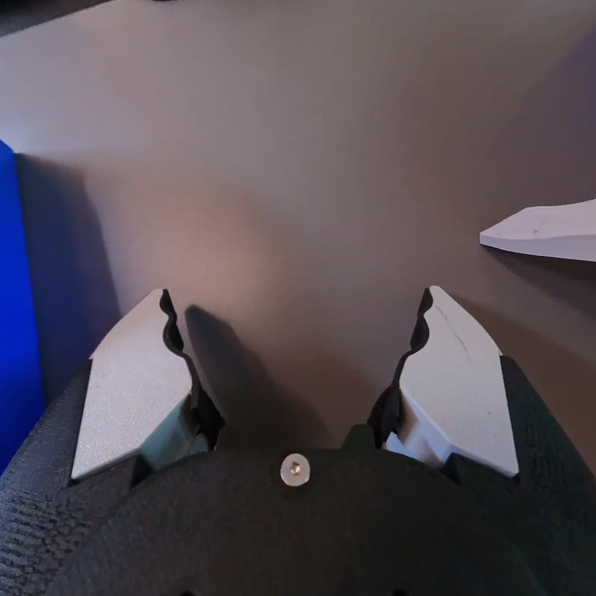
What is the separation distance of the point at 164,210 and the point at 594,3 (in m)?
0.32

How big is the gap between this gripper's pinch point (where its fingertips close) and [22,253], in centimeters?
17.5

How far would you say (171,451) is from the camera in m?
0.06

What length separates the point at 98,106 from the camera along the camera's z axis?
18.7cm

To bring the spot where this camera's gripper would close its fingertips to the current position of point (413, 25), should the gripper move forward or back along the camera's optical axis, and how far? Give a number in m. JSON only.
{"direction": "forward", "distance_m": 0.036}

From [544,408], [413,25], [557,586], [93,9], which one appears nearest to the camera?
[557,586]

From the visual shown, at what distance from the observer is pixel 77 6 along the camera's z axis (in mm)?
215

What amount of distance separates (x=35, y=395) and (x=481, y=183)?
275mm

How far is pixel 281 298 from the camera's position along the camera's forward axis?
0.14 m

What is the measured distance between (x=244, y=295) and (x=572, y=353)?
0.552ft

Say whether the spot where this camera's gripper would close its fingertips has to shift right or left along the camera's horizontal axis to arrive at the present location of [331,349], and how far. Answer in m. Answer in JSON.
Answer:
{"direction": "right", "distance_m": 0.019}

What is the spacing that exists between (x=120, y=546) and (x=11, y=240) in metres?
0.20

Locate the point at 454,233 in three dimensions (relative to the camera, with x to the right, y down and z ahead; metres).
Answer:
(0.089, -0.036, 0.141)

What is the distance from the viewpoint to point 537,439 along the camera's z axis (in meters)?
0.06

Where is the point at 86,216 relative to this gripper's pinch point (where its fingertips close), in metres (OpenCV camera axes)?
(-0.139, -0.044, 0.021)

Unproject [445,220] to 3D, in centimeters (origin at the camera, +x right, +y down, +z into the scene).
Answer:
(8.5, -4.4, 14.4)

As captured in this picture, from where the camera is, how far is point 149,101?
0.603 feet

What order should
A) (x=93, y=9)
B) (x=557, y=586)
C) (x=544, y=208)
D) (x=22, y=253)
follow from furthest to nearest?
(x=93, y=9) > (x=22, y=253) > (x=544, y=208) > (x=557, y=586)

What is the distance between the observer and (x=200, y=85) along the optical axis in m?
0.18

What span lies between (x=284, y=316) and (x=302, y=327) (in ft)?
0.04

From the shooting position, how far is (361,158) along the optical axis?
158 mm

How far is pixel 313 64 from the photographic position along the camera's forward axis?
7.06 inches

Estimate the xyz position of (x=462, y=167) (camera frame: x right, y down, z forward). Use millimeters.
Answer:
(99, -79, 150)

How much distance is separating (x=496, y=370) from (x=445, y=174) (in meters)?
0.13

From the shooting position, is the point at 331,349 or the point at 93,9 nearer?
the point at 331,349

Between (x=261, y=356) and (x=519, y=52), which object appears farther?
(x=519, y=52)

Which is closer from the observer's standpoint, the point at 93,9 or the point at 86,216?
the point at 86,216
